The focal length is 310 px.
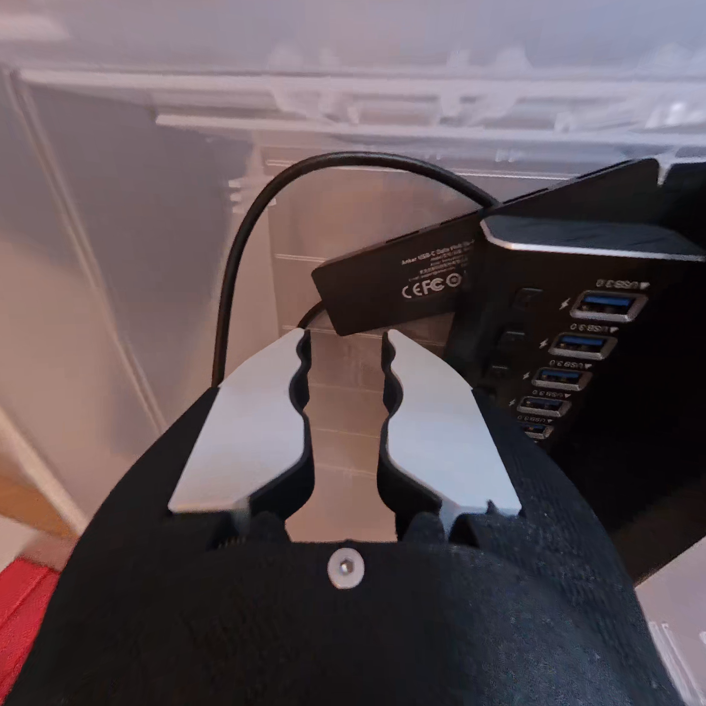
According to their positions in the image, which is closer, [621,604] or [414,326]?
[621,604]

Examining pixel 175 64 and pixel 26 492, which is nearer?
pixel 175 64

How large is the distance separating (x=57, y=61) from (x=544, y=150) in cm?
16.4

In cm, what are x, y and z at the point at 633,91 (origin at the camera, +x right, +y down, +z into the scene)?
(7.8, -7.3, 8.9)

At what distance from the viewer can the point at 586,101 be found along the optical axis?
0.098 meters

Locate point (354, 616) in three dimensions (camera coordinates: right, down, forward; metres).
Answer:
(0.000, 0.038, 0.044)

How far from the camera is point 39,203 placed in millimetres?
139

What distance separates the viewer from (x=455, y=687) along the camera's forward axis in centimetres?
3.9

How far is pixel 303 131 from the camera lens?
0.111 m

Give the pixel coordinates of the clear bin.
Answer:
[137, 225]

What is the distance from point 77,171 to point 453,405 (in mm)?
175

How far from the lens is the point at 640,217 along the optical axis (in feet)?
0.295

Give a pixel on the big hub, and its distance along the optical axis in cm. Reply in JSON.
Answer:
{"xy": [603, 365], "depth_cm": 9.6}

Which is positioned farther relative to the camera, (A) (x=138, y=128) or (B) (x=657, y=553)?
(A) (x=138, y=128)

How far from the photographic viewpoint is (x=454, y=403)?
8.9 centimetres

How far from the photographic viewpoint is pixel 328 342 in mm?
156

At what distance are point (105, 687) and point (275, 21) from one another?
0.118 metres

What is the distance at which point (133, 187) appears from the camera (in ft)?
0.425

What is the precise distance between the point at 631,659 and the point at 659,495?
5.7 centimetres
